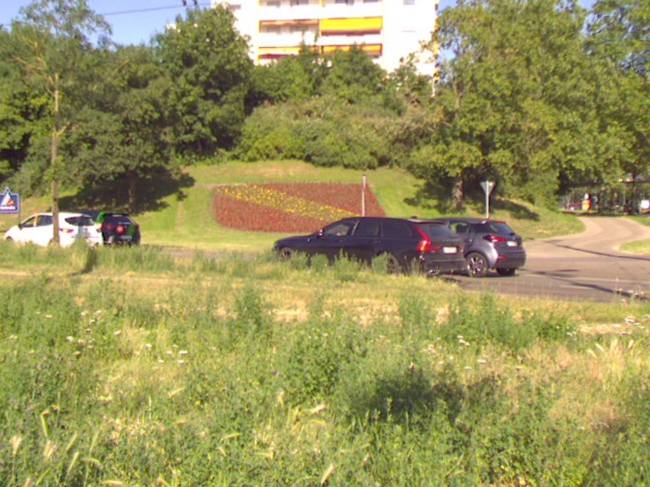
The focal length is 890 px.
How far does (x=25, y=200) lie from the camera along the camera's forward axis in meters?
53.1

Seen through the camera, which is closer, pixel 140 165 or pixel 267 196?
pixel 140 165

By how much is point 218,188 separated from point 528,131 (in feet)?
56.8

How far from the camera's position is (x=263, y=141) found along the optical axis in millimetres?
53924

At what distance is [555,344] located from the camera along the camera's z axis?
9.54 metres

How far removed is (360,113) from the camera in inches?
2244

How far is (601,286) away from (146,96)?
27.9m

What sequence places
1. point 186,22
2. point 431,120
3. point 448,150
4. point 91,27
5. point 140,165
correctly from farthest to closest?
point 186,22 → point 431,120 → point 448,150 → point 140,165 → point 91,27

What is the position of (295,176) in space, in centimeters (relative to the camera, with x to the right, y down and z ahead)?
(-183, -384, 5230)

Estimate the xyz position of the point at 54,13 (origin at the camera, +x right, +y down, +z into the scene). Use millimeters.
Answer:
(-7864, -6501, 24958)

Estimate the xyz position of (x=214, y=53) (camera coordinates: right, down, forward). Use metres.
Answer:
(-6.57, -10.95, 51.55)

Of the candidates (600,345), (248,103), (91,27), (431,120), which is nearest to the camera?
(600,345)

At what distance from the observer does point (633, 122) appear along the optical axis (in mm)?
73498

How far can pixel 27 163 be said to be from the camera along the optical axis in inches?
2114

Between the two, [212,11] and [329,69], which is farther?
[329,69]

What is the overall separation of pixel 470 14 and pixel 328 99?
13175 millimetres

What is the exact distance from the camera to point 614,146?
230 feet

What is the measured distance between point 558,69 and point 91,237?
54.8 metres

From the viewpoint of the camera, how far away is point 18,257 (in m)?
20.8

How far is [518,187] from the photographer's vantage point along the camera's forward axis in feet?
166

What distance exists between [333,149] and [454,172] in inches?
423

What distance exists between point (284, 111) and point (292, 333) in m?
46.7
